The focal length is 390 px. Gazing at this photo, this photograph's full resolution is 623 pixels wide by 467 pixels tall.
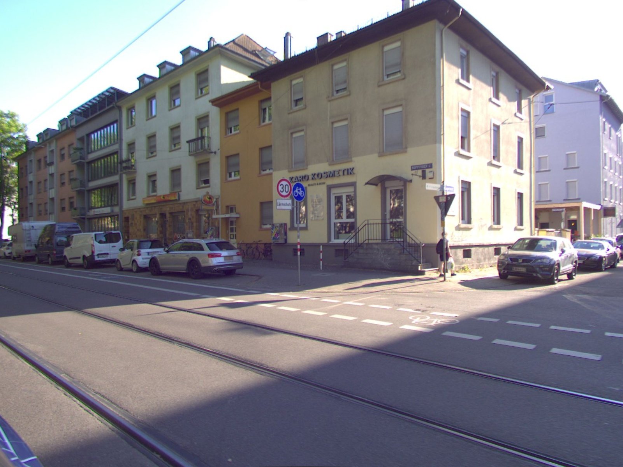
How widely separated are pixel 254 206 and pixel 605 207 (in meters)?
32.5

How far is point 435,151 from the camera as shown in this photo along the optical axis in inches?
590

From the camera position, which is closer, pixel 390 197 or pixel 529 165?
pixel 390 197

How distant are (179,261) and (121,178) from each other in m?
23.6

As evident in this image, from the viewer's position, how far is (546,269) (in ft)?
42.1

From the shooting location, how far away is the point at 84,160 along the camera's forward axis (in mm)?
39757

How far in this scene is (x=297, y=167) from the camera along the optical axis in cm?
1947

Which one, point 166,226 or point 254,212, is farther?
point 166,226

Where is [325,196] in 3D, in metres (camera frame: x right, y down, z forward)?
(0.68, -1.72, 18.45)

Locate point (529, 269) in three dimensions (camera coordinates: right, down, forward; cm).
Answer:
(721, 117, 1298)

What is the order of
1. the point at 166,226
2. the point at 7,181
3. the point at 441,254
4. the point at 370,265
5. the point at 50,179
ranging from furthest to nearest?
the point at 7,181, the point at 50,179, the point at 166,226, the point at 370,265, the point at 441,254

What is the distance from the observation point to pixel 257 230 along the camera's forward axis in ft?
74.6

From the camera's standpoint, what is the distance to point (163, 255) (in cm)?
1588

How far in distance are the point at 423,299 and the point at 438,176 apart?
7.14 meters

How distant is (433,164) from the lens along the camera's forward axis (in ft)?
49.3

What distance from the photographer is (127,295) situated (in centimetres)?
1014

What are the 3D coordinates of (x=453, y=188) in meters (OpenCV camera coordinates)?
(4.83, -1.51, 13.33)

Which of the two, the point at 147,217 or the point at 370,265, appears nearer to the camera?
the point at 370,265

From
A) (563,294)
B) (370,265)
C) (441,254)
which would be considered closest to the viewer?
(563,294)

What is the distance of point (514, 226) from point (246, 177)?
49.7 feet

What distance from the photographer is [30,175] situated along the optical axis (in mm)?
51854

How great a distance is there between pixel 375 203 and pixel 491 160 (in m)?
6.38

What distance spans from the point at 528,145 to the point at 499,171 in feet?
16.0
